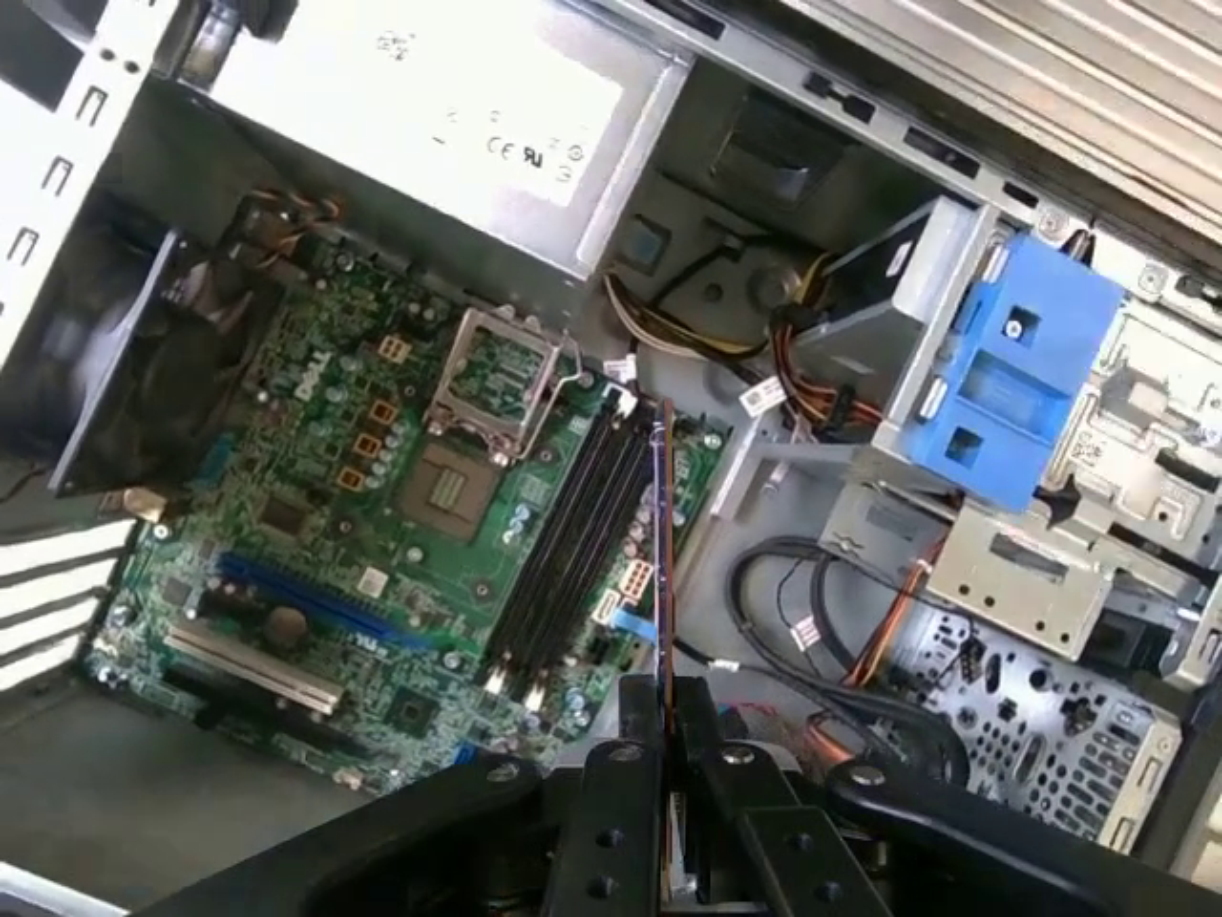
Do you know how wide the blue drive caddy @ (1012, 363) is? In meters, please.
0.044
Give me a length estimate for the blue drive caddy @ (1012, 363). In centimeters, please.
8.1
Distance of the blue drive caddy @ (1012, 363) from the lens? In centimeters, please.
23.8
